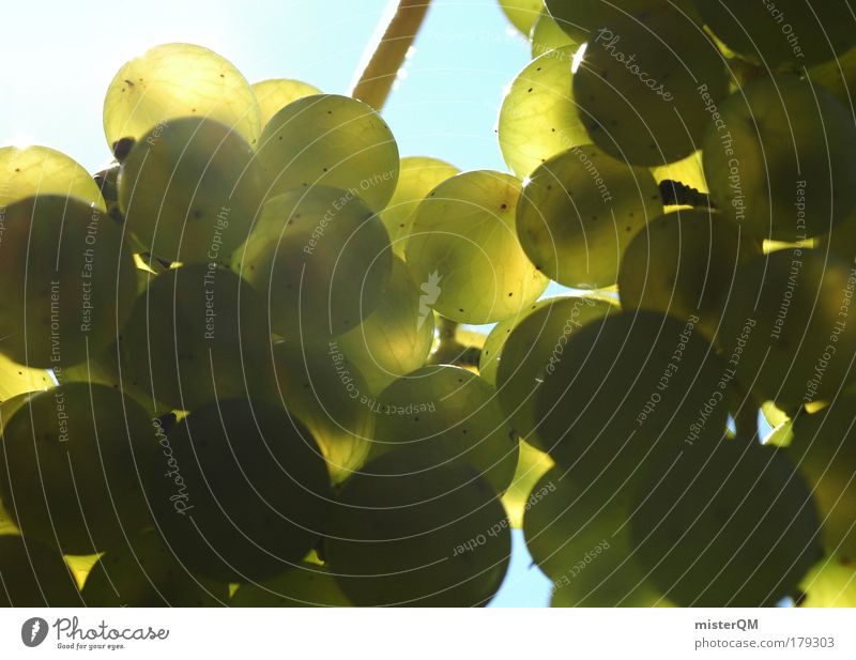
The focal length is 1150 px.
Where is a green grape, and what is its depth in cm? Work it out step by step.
Pixel: (724, 525)
Opposite edges: (630, 523), (816, 530)
Apparent size = √((816 - 630)² + (530 - 523)²) = 186 px
Actual size ≈ 1.7 cm
Distance from the camera = focal length · actual size / apparent size = 1150 · 1.7 / 186 = 10.5 cm
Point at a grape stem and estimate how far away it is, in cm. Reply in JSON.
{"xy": [684, 196], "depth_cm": 11.3}
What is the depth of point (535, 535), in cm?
11.1
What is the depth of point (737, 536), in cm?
10.7
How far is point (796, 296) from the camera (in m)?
0.109
